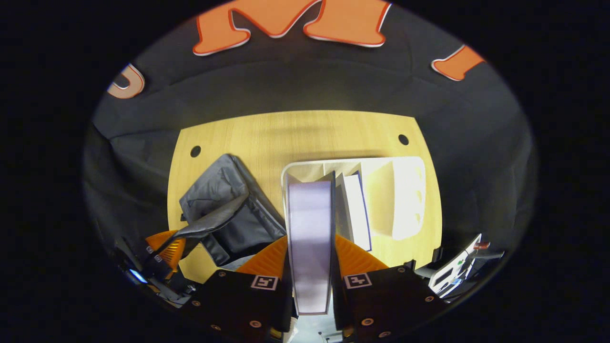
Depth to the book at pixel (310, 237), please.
4.5 inches
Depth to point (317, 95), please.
18.3 inches
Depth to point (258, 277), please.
2.6 inches
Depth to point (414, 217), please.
12.2 inches
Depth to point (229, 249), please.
15.0 inches
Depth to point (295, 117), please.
22.4 inches
